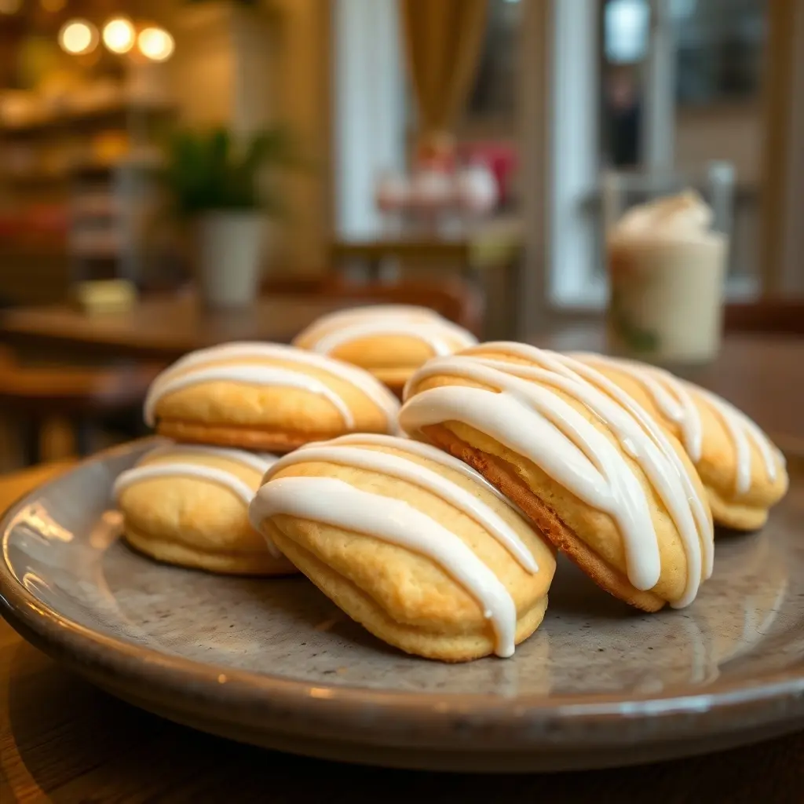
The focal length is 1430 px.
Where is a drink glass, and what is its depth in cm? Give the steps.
Location: (666, 263)
Edge pixels: (660, 363), (673, 173)
Size in the image = sqrt((673 - 660)^2 + (363 - 173)^2) = 190 px
True size: about 12.0 cm
Depth = focal length * true size / size in the image = 1430 * 12.0 / 190 = 90.3 cm
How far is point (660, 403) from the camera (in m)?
0.641
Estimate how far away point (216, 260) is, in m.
1.311
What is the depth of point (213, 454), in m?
0.653
